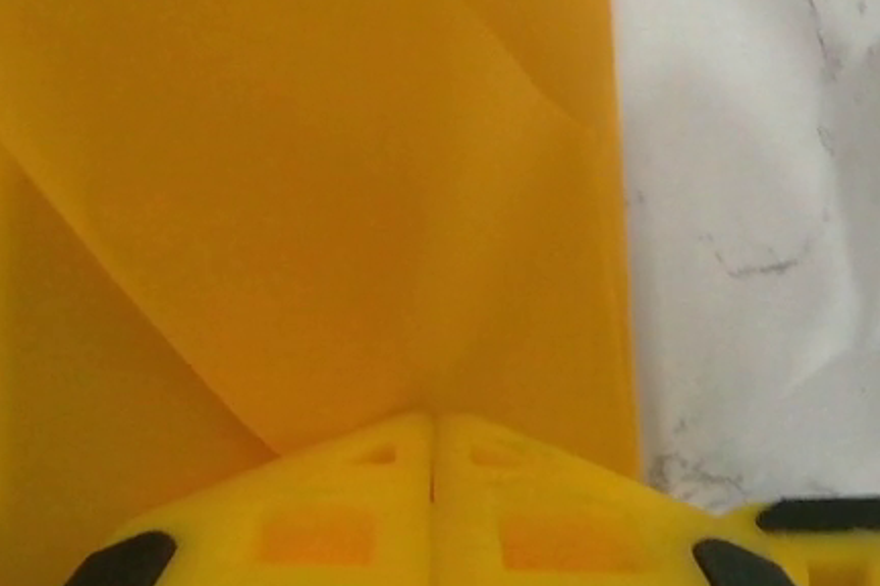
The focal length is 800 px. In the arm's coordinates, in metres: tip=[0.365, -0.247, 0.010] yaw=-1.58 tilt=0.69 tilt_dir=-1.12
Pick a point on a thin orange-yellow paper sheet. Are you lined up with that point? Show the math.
Thin orange-yellow paper sheet: pixel (208, 17)
Where the gripper would land if lowered straight down: (433, 454)
Offset right in the picture ≈ -0.025 m
Offset up in the picture ≈ 0.051 m
Picture right, in the arm's axes = (cos(yaw), sin(yaw)) = (cos(-1.58), sin(-1.58)) = (-0.009, -1.000)
Picture up, in the arm's axes = (-sin(yaw), cos(yaw)) = (1.000, -0.009)
Move = offset right · picture right + offset up · picture up = -0.025 · (-0.009, -1.000) + 0.051 · (1.000, -0.009) = (0.051, 0.025) m
Goal = tip + move = (0.365, -0.247) + (0.051, 0.025) = (0.416, -0.222) m
Length of the move = √(0.051² + 0.025²) = 0.057 m
Lined up (within 0.02 m)? 0.057 ≥ 0.02, so no
